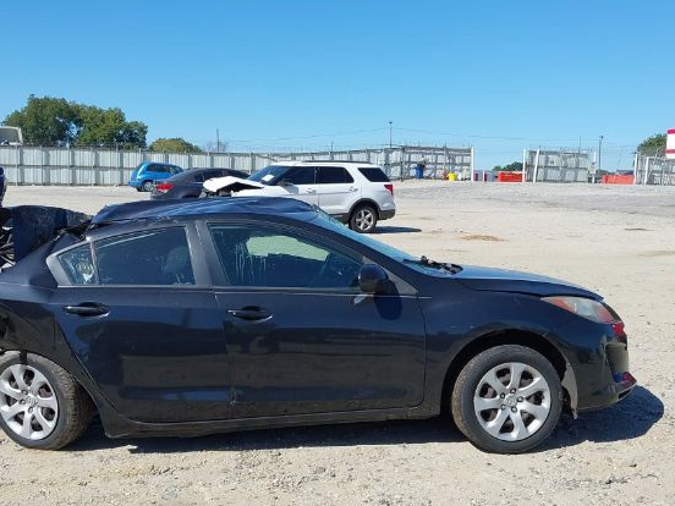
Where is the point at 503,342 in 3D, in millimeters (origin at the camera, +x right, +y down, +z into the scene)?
(1014, 553, 4839)

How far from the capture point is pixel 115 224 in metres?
4.96

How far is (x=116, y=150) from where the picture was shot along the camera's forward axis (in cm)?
4855

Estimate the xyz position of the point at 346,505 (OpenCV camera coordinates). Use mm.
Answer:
(47, 1323, 4065)

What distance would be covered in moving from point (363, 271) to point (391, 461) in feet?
3.75

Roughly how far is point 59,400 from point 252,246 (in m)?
1.49

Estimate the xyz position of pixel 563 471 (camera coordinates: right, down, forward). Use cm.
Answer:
(130, 126, 455)

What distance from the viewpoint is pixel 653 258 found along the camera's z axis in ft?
48.3

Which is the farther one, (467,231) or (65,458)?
(467,231)

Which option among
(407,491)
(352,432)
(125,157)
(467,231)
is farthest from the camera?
(125,157)

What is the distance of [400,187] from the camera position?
1732 inches

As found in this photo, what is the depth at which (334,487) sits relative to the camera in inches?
169

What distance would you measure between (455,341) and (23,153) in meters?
46.6

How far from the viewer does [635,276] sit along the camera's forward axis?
12314 mm

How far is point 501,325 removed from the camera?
4.73 meters

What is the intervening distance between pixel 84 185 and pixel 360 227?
32.4m

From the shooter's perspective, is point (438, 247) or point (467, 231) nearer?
point (438, 247)

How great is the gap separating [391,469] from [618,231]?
17.2 metres

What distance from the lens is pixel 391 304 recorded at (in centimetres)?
471

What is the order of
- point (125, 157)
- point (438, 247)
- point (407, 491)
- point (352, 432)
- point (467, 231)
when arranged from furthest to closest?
point (125, 157), point (467, 231), point (438, 247), point (352, 432), point (407, 491)

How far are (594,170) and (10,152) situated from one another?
121 feet

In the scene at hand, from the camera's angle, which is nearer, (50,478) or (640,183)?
(50,478)

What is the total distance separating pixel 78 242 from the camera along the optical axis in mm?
4874
